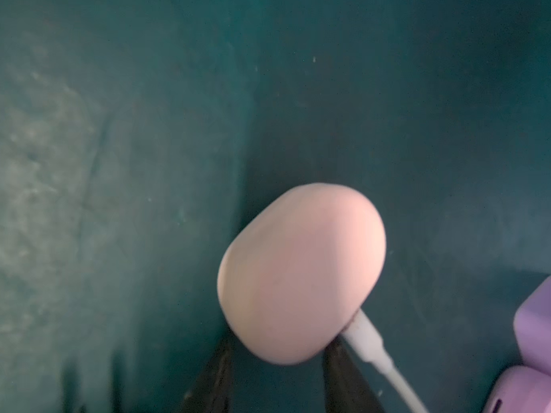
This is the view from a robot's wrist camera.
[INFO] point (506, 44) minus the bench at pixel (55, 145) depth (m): 0.073
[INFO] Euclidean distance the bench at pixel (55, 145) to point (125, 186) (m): 0.022
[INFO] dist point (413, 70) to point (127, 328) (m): 0.157
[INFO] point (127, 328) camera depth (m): 0.089
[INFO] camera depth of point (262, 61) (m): 0.102
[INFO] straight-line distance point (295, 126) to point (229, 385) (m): 0.095
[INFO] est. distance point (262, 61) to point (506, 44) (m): 0.150
